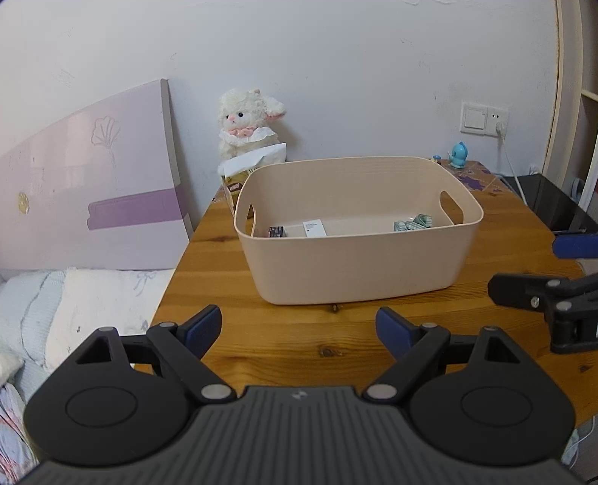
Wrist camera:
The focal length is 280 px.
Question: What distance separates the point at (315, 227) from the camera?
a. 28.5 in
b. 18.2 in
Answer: b

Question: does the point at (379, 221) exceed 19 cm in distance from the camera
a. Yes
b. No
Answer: a

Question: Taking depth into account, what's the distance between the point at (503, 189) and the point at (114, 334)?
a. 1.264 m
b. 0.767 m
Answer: b

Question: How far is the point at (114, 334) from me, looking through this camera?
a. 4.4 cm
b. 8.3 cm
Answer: b

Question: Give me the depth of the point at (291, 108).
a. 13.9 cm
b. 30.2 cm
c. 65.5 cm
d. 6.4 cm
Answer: c

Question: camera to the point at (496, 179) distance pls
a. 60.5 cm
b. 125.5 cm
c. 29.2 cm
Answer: a

